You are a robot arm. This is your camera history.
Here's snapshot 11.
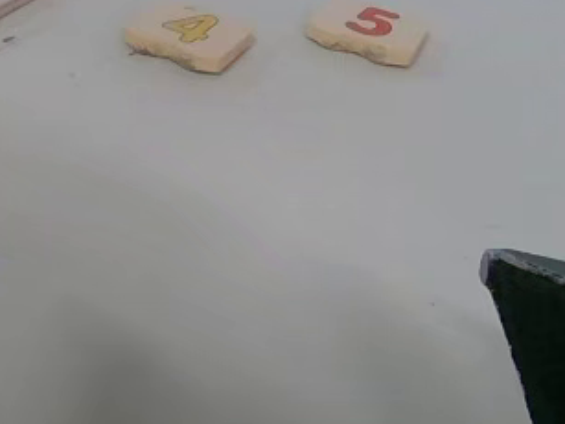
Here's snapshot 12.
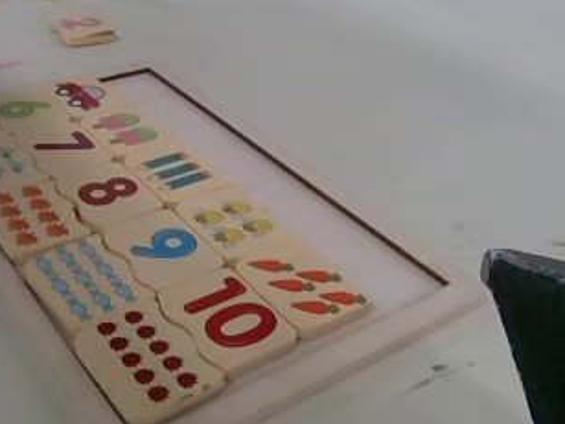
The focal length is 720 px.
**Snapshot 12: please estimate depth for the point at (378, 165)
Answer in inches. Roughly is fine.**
12 inches or so.

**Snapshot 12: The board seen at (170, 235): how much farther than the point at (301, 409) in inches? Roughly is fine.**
It's 2 inches farther away.

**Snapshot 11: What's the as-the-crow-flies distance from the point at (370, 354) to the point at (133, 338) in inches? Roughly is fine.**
It's about 2 inches.

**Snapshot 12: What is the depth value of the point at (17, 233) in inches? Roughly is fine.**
Maybe 9 inches.

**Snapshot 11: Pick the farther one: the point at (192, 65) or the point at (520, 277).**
My answer is the point at (192, 65).

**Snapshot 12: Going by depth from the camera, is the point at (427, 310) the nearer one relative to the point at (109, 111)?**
yes

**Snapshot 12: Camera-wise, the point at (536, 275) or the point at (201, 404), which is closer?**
The point at (536, 275) is the nearer one.

